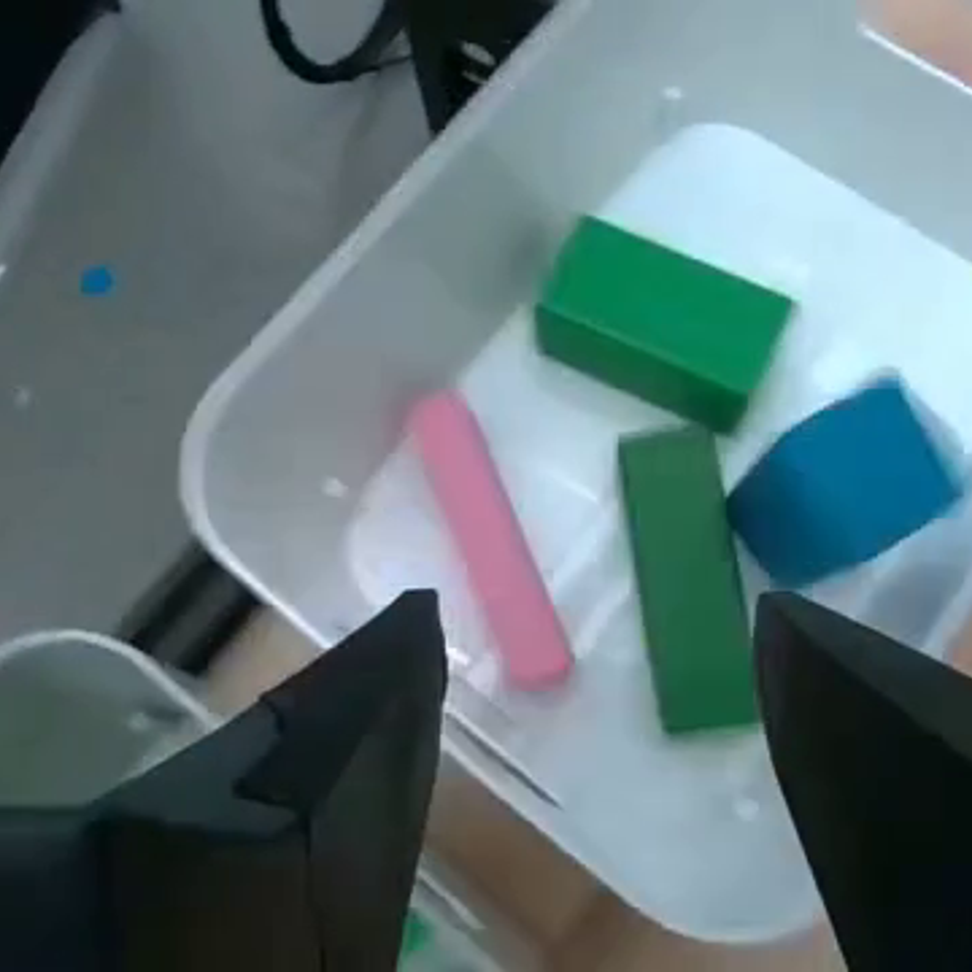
If this photo were mirrored by mistake, on which side of the blue block seen at (849, 484) would the pink bar seen at (487, 541) appear, right or left? Answer: right
If the blue block seen at (849, 484) tows the green block seen at (662, 319) behind it, which way is the pair heading in the image, left or right? Answer: right
Where would the green bar seen at (679, 584) land, top or bottom, once the image is given a quarter-turn clockwise? Answer: bottom
After rotating the image a quarter turn to the right, would the pink bar seen at (487, 541) sit below or above the green bar seen at (679, 584)? Answer: above
To keep the green block seen at (662, 319) in the shot while discarding one half, right or left, which half goes? Answer: left
